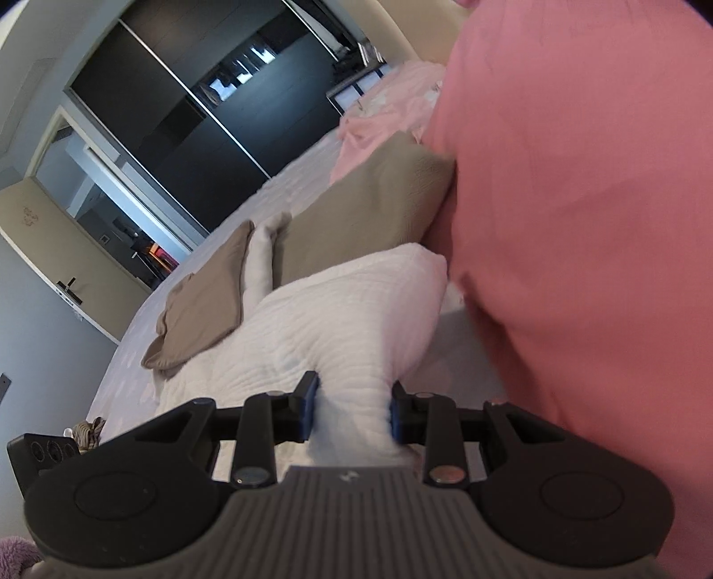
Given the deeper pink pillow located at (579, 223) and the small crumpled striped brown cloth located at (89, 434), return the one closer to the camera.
Comparing the deeper pink pillow located at (579, 223) and the small crumpled striped brown cloth located at (89, 434), the smaller distance from the camera belongs to the deeper pink pillow.

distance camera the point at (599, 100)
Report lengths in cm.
The distance from the camera to the point at (599, 100) is 10.9cm.

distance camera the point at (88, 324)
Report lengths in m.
The distance between the lens and the point at (88, 324) is 2.006m.

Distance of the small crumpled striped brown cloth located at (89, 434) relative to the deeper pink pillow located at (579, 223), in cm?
Going straight from the deeper pink pillow located at (579, 223) to the small crumpled striped brown cloth located at (89, 434) covers 120.0cm.

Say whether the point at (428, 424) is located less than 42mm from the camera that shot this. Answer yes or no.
no

